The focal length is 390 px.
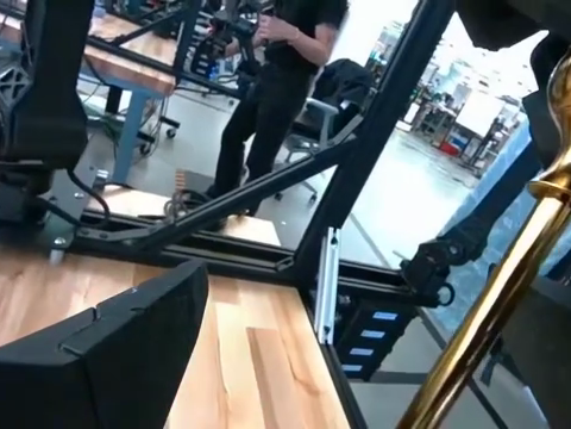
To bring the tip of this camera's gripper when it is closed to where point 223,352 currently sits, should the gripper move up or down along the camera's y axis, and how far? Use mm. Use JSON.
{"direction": "down", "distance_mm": 130}

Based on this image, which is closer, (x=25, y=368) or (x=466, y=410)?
(x=25, y=368)

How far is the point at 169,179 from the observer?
2425mm

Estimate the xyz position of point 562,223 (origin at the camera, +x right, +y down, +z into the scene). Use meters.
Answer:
(0.058, 0.002, 0.076)

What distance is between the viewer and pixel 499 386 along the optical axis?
2052 mm

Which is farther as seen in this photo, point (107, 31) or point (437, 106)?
point (437, 106)

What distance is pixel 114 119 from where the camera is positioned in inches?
100.73

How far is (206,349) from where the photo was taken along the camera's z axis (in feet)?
1.374

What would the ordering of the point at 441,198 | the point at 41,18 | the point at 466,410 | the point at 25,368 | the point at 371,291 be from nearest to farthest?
the point at 25,368 → the point at 41,18 → the point at 371,291 → the point at 466,410 → the point at 441,198

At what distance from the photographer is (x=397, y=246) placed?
2972mm

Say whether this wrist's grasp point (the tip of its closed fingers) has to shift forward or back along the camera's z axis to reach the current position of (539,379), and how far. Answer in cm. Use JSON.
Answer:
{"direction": "back", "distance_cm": 2.7}

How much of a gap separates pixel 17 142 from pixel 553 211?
1.469 feet

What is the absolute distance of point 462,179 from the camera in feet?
14.991

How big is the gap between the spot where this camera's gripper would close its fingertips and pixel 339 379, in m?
0.388

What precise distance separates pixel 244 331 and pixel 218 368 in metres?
0.067

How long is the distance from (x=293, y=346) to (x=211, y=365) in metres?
0.111

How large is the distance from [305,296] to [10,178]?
0.380 meters

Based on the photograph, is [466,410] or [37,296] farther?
[466,410]

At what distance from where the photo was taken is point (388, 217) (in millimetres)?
3364

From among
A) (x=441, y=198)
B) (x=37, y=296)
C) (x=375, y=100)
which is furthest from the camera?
(x=441, y=198)

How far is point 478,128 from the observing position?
4190 mm

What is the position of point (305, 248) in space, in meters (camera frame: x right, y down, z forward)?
(0.029, 0.048, 0.546)

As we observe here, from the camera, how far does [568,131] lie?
2.92 inches

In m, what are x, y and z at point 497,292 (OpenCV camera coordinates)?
(0.048, 0.018, 0.083)

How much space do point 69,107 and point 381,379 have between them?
68.92 inches

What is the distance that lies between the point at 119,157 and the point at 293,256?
1.131 metres

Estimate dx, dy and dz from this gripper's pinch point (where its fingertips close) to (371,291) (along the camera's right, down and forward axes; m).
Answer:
(0.125, 0.107, 0.520)
